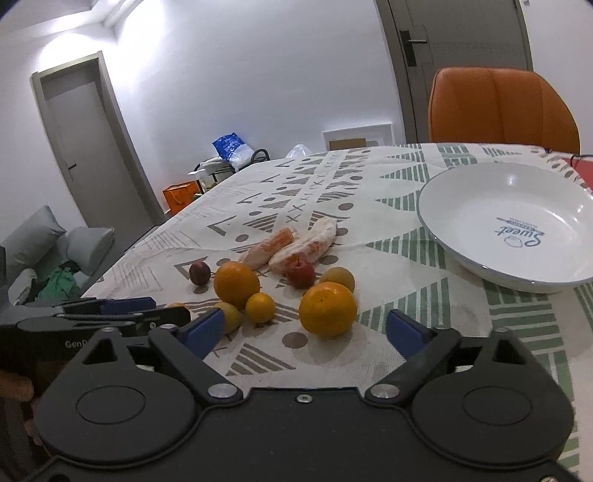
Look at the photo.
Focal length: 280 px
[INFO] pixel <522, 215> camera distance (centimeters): 22.3
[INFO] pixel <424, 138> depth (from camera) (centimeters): 150.5
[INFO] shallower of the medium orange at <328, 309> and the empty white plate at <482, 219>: medium orange
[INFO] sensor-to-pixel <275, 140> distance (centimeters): 190.4
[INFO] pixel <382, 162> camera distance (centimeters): 43.0
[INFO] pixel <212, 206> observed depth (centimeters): 47.5
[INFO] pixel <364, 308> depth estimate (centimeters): 20.0
